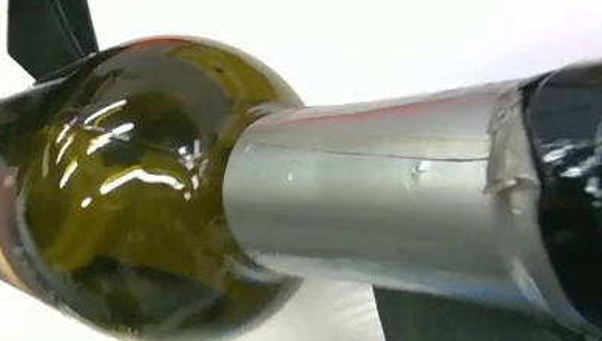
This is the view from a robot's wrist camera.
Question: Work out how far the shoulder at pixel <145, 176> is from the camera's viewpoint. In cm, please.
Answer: 12.4 cm

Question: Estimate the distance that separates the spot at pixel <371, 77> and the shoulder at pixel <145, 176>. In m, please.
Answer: 0.240 m

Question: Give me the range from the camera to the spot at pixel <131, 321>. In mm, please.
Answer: 132 mm

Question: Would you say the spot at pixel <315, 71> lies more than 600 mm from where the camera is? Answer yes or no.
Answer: no

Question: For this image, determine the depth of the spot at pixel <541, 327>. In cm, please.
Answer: 8.5 cm

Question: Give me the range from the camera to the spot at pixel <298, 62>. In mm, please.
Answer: 366 mm

